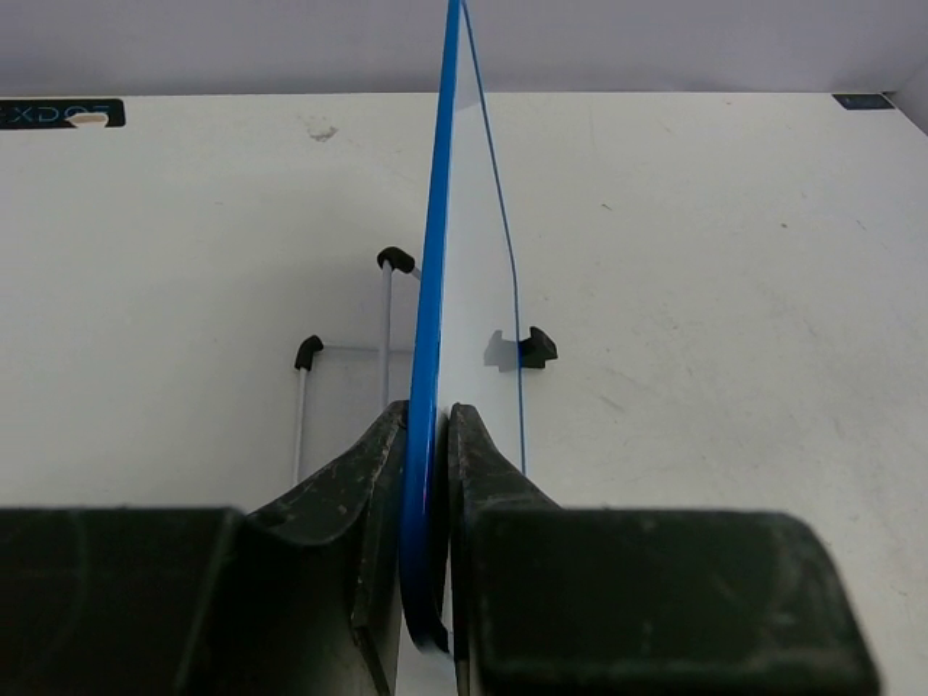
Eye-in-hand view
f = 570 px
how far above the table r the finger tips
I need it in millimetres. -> The tips are 201 mm up.
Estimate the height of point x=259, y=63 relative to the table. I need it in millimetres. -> Its height is 24 mm.
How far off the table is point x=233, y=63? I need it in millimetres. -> Its height is 24 mm.
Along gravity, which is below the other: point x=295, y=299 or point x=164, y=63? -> Point x=295, y=299 is lower.
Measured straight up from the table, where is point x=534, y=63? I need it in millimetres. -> Its height is 27 mm.
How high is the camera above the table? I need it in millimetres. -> It's 334 mm up.
